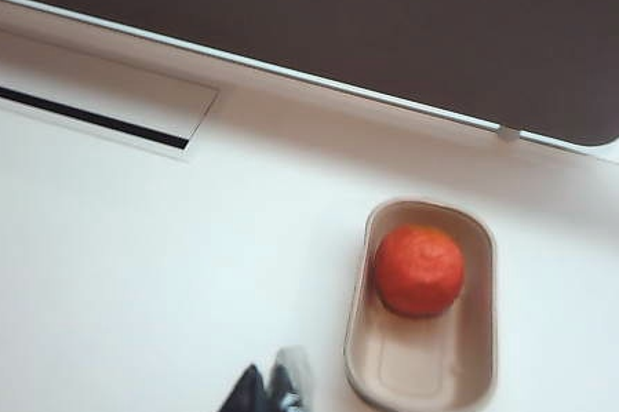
true width of the orange at (418,262) (mm) ... 68
the shallow paper lunchbox at (426,369) range from camera (mm) ... 491
